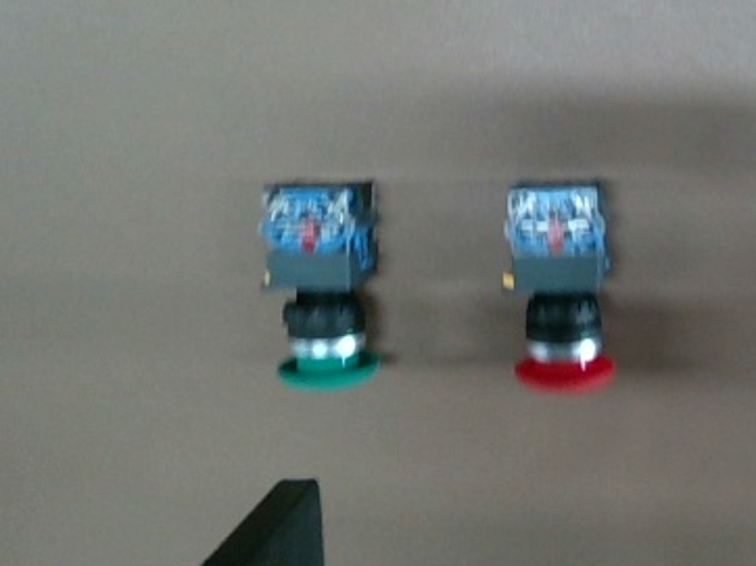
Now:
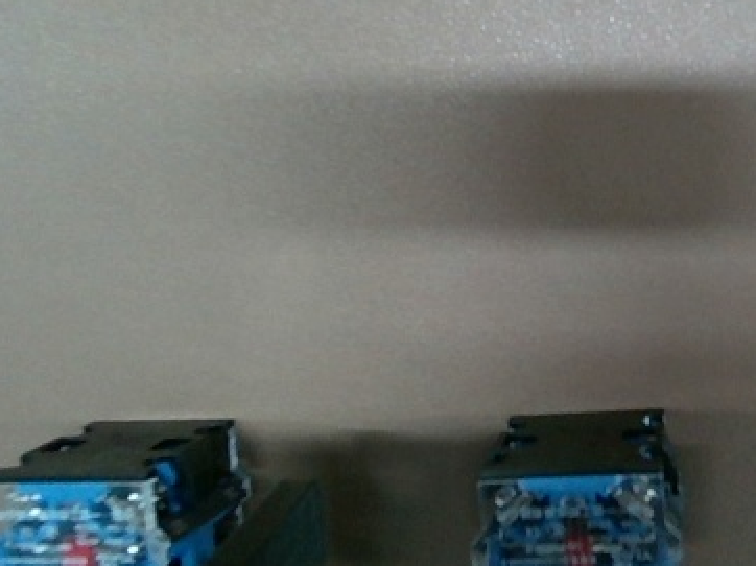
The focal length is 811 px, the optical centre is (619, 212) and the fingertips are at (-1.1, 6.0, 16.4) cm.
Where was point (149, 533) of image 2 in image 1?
[344, 219]
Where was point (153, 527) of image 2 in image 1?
[346, 216]
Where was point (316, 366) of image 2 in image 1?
[421, 150]
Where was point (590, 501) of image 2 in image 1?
[561, 202]
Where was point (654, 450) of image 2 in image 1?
[594, 183]
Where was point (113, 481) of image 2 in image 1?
[328, 191]
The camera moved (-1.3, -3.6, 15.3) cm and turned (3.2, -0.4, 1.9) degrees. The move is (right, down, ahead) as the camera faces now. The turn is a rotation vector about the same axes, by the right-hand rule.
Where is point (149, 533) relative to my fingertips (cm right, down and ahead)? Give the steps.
Match in image 1: (344, 219)
Lens distortion: small
Without the rotation = (344, 219) rotated by (-3.2, 0.4, -1.9) degrees = (351, 273)
Shift in y = 273 - 533 = -260 px
Pixels from centre = 273 - 212 = 61 px
Depth = (focal length · move down - pixels from centre · move ahead) / shift = (811 · (-3.6) - 61 · 15.3) / (-260) = (-2919.6 - 933.3) / (-260) = -3852.9 / (-260) = 14.8 cm
Right of the camera = (x - centre x) · depth / focal length = (149 - 619) · 14.8 / 811 = -8.6 cm
Down from the camera = (y - centre y) · depth / focal length = (533 - 212) · 14.8 / 811 = 5.9 cm
Offset = (right, down, depth) - fingertips = (-8.6, 5.9, 14.8) - (-1.1, 6.0, 16.4) = (-7.5, -0.1, -1.6) cm
Between the fingers? no
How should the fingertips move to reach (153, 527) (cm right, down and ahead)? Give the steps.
Match in image 1: (346, 216)
Lens distortion: small
Without the rotation = (346, 216) rotated by (-3.2, 0.4, -1.9) degrees = (353, 270)
Shift in y = 270 - 527 = -257 px
Pixels from centre = 270 - 212 = 58 px
Depth = (focal length · move down - pixels from centre · move ahead) / shift = (811 · (-3.6) - 58 · 15.3) / (-257) = (-2919.6 - 887.4) / (-257) = -3807 / (-257) = 14.8 cm
Right of the camera = (x - centre x) · depth / focal length = (153 - 619) · 14.8 / 811 = -8.5 cm
Down from the camera = (y - centre y) · depth / focal length = (527 - 212) · 14.8 / 811 = 5.7 cm
Offset = (right, down, depth) - fingertips = (-8.5, 5.7, 14.8) - (-1.1, 6.0, 16.4) = (-7.4, -0.3, -1.6) cm
Between the fingers? no
